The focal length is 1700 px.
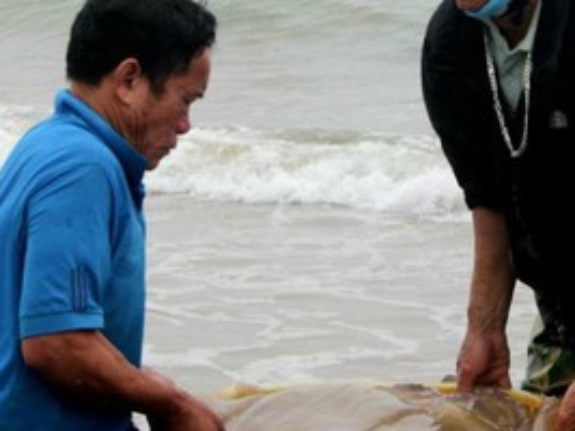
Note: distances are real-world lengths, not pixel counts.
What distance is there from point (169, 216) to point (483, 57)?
8.44 m

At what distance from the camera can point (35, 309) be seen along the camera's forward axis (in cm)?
309

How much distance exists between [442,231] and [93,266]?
863 centimetres

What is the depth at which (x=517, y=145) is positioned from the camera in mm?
3477

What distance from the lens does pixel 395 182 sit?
511 inches

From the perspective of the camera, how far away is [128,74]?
328 cm

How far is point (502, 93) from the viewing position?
3499 millimetres

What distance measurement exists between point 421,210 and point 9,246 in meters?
9.22

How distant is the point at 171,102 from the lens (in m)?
3.31

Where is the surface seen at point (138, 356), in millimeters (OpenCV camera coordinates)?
(-305, 290, 3497)

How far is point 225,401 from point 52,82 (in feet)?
48.1

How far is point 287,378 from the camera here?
7961mm

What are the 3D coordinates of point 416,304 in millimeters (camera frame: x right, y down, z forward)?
(715, 495, 9411)

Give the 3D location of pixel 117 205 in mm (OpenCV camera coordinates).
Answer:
(-320, -18, 3211)

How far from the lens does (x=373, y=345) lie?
8.51 meters

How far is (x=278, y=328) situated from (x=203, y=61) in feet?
18.1

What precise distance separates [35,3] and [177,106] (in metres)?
19.1

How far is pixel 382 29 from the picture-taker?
2015 cm
